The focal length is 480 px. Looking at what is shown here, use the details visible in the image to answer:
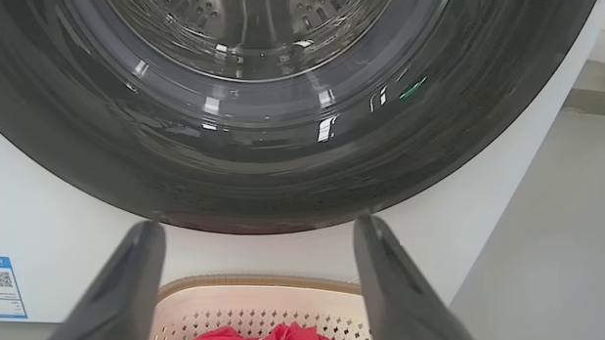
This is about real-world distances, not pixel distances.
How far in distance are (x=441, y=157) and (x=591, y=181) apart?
984 mm

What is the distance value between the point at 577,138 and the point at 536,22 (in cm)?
119.4

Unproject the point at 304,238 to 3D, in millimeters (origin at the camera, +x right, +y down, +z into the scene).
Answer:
(2, 78, 539)

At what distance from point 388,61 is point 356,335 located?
1.044 ft

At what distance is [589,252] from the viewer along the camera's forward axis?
3.222ft

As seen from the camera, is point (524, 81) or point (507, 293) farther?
point (507, 293)

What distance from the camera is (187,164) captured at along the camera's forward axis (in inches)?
17.45

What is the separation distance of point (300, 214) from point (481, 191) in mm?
186

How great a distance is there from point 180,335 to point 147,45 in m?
0.30

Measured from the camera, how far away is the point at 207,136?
44.4 centimetres

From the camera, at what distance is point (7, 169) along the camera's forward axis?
423mm

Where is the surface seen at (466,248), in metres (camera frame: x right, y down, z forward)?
(0.184, 0.089, 0.543)

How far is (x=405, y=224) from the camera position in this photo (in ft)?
1.71

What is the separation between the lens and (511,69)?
0.41 metres

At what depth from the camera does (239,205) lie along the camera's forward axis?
46.4cm

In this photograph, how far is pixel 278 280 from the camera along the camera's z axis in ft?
1.77

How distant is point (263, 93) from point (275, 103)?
0.57 inches

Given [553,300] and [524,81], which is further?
[553,300]

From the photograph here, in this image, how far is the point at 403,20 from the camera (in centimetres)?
42.2

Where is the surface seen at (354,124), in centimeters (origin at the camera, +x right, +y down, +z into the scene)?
(4.9, -4.3, 45.6)

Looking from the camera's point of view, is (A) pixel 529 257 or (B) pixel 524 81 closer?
(B) pixel 524 81
